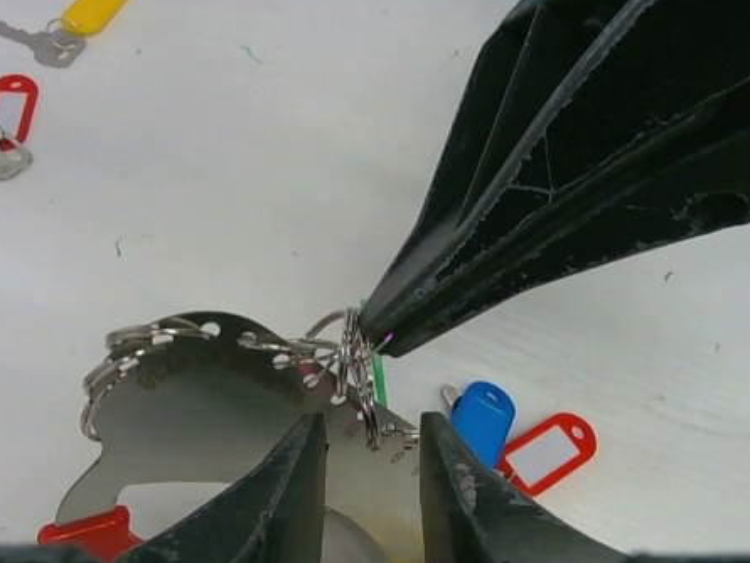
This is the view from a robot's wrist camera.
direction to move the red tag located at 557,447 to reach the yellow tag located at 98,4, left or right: left
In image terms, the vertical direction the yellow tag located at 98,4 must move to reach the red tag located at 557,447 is down.
